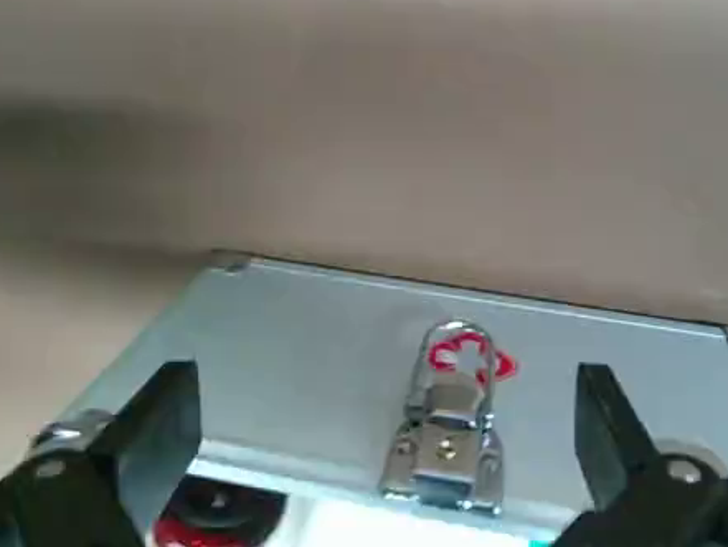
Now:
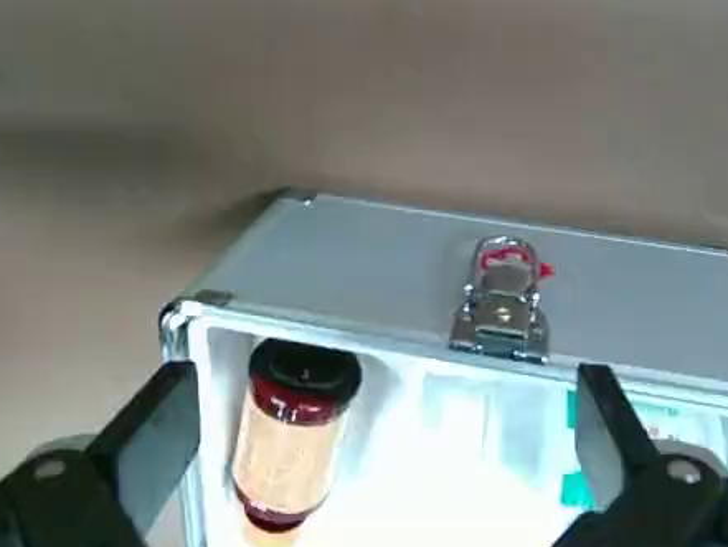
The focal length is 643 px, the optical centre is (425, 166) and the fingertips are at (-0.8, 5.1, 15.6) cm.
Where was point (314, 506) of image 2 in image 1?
out of view
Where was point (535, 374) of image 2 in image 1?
[486, 529]
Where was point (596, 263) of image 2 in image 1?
[566, 351]
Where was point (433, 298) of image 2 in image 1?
[368, 408]
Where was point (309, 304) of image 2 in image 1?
[221, 427]
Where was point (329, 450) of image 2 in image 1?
out of view
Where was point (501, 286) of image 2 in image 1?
[447, 405]
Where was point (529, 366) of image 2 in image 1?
[477, 519]
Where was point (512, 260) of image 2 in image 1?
[467, 354]
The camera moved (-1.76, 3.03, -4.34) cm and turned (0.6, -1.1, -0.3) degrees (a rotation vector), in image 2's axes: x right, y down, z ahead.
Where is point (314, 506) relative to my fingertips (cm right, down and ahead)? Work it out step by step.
Match in image 1: out of view, so can't triangulate
Estimated depth: about 26.4 cm
Right of the camera = (x - centre x) * depth / focal length = (314 - 425) * 26.4 / 643 = -4.6 cm
Down from the camera = (y - centre y) * depth / focal length = (506 - 166) * 26.4 / 643 = 14.0 cm
From the fingertips = (right, down, depth) - fingertips = (-4.6, 14.0, 26.4) - (-0.8, 5.1, 15.6) = (-3.8, 8.9, 10.8) cm
Between the fingers? no
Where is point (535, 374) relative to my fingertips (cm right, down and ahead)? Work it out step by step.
Match in image 1: (486, 529)
Lens distortion: small
Without the rotation = (486, 529) rotated by (-0.6, 1.1, 0.3) degrees = (497, 539)
Disparity in y = 539 - 374 = 165 px
Pixels from centre = 539 - 166 = 373 px
Depth = (focal length * move down - pixels from centre * move ahead) / disparity = (643 * 3.03 - 373 * (-4.34)) / 165 = (1948.29 - (-1618.82)) / 165 = 3567.11 / 165 = 21.6 cm
Right of the camera = (x - centre x) * depth / focal length = (535 - 425) * 21.6 / 643 = 3.7 cm
Down from the camera = (y - centre y) * depth / focal length = (374 - 166) * 21.6 / 643 = 7.0 cm
From the fingertips = (right, down, depth) - fingertips = (3.7, 7.0, 21.6) - (-0.8, 5.1, 15.6) = (4.5, 1.9, 6.0) cm
Between the fingers? no
